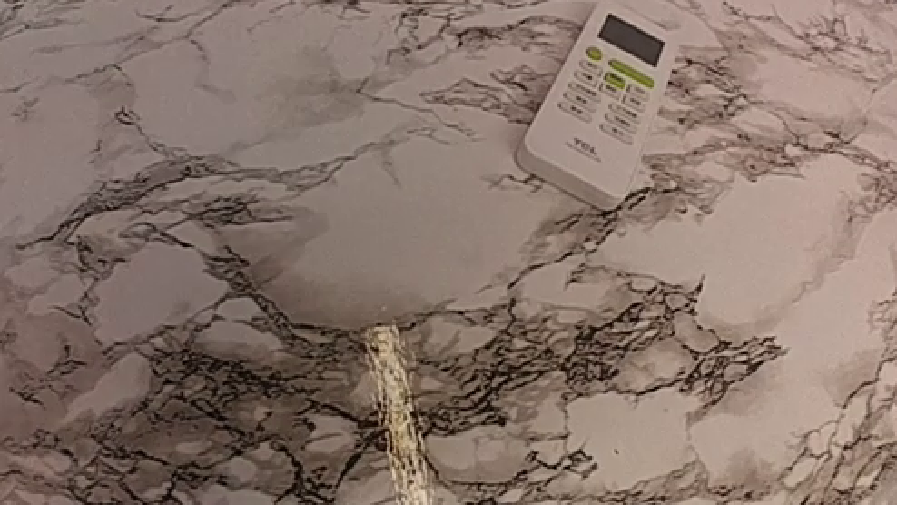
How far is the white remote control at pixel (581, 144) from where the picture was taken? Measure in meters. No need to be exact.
I'd say 0.28 meters.
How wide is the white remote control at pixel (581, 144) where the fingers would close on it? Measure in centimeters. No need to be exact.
Just about 5 centimeters.
